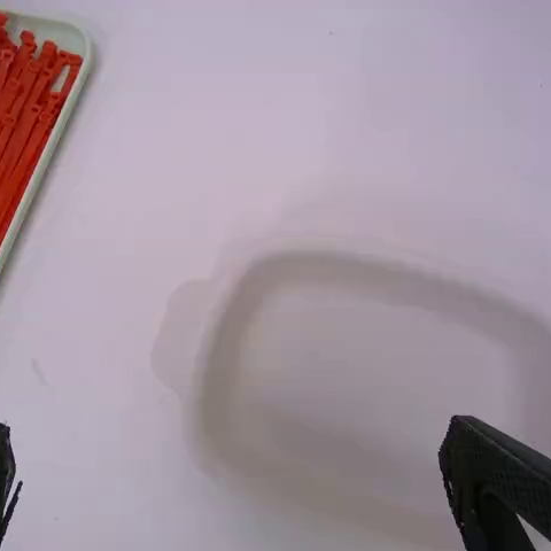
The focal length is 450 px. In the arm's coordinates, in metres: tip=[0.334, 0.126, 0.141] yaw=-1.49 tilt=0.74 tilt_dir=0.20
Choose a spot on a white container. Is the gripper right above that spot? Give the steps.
White container: at (375, 390)
Spot straight below the gripper: (265, 424)
Error right in the image ≈ 0.064 m
Error up in the image ≈ 0.019 m
Image right, in the arm's axes = (cos(yaw), sin(yaw)) = (cos(-1.49), sin(-1.49)) = (0.081, -0.997)
Image up, in the arm's axes = (-sin(yaw), cos(yaw)) = (0.997, 0.081)
Move = error right · image right + error up · image up = 0.064 · (0.081, -0.997) + 0.019 · (0.997, 0.081) = (0.024, -0.062) m
Target = tip + move = (0.334, 0.126) + (0.024, -0.062) = (0.358, 0.064) m
Length of the move = √(0.024² + (-0.062)²) = 0.066 m
Lined up (within 0.02 m)? 0.066 ≥ 0.02, so no
